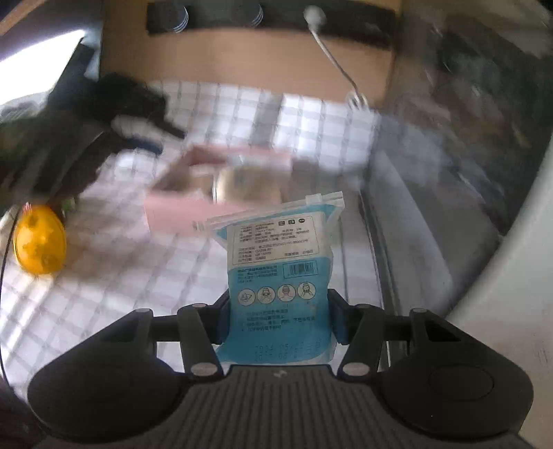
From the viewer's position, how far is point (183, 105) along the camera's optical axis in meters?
0.456

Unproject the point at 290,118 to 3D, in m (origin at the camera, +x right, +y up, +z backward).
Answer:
(0.030, 0.225, -0.469)

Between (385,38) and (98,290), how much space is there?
623 mm

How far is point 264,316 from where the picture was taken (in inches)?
4.38

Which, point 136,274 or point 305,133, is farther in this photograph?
point 305,133

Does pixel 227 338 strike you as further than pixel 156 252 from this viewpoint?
No

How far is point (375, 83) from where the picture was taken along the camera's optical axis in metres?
0.421

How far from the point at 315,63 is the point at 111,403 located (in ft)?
1.824

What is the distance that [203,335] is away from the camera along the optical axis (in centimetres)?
7.4

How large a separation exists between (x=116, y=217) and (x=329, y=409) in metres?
0.376

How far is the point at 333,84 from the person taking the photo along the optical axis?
1.470 feet

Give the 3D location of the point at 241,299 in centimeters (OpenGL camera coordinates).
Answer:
(-1.6, -3.1, -11.5)

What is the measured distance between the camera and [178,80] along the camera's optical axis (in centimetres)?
43.1

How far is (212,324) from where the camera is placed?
9.6cm

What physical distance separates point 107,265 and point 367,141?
0.476 m

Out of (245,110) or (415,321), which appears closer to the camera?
(415,321)

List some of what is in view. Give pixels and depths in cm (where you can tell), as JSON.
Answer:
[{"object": "box", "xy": [180, 211], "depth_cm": 32.7}, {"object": "blue-and-white pouch", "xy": [280, 263], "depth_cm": 12.1}, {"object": "yellow toy", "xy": [40, 247]}]

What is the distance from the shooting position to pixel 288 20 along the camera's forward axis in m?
0.366
